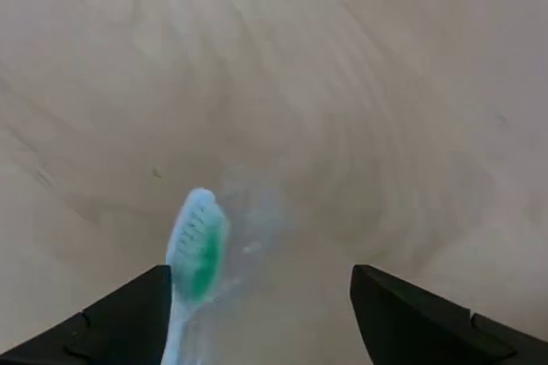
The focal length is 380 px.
> Tell me the sideways offset of the green-bristled toothbrush at pixel (197, 242) relative to the end effector. (Unit: centimeters)
1.9 cm to the left
> Would the green-bristled toothbrush at pixel (197, 242) remain out ahead of the end effector after it moves 3 cm forward?
(1) Yes (2) No
2
> How far above or below the gripper's pointing line does the green-bristled toothbrush at pixel (197, 242) sit in the in-hand camera? (Unit: centimeters)
0.5 cm up
